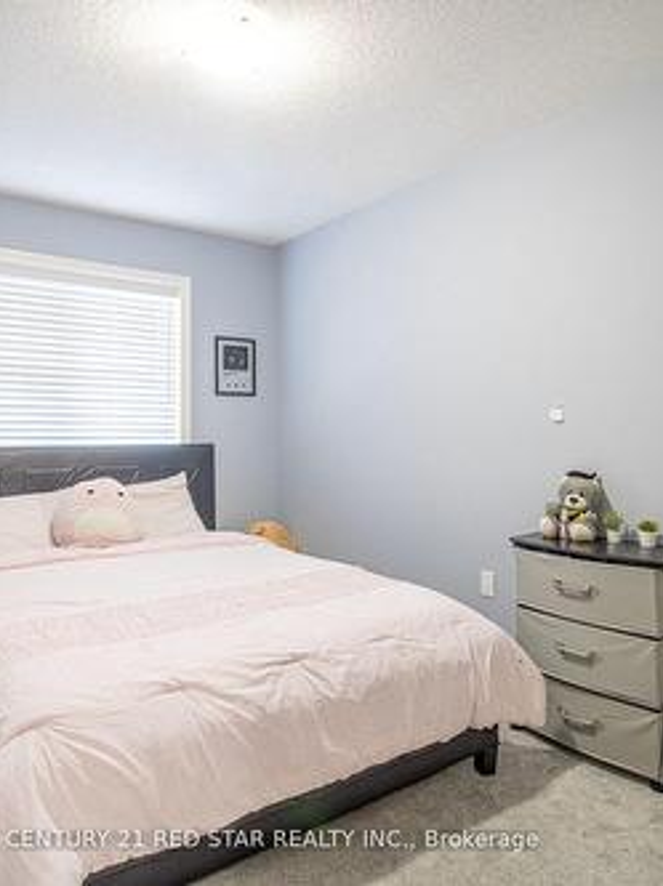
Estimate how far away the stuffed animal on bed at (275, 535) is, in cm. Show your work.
Edges: (249, 527), (296, 548)
True span ≈ 36.0 cm
Span in the image = √((296 - 249)² + (548 - 527)²) = 51 px
Focal length ≈ 620 px
Distance = focal length × true span / span in the image = 620 × 36.0 / 51 = 437.6 cm
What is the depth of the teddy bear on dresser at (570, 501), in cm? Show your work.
Edges: (575, 469), (575, 542)
True span ≈ 31.5 cm
Span in the image = 542 - 469 = 73 px
Distance = focal length × true span / span in the image = 620 × 31.5 / 73 = 267.5 cm
